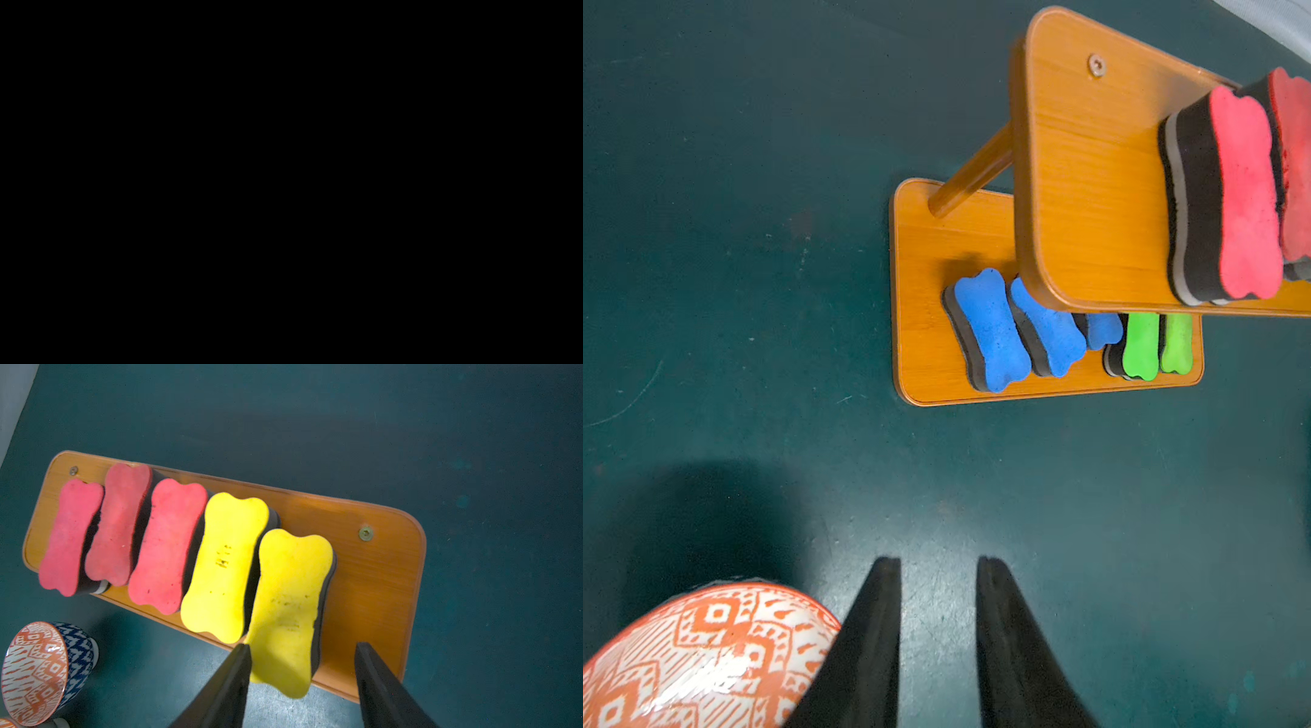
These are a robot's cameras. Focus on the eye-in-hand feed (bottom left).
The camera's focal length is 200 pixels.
what is distance of the end yellow eraser at (291, 604) to the camera
I need it in centimetres. Roughly is fine. Say it as you would aloud.
Answer:
ten centimetres
From the gripper's perspective, how far above or below its aim is the end yellow eraser at (291, 604)? I need it in centimetres. Roughly is fine. Say it as you would aloud.
Answer:
up by two centimetres
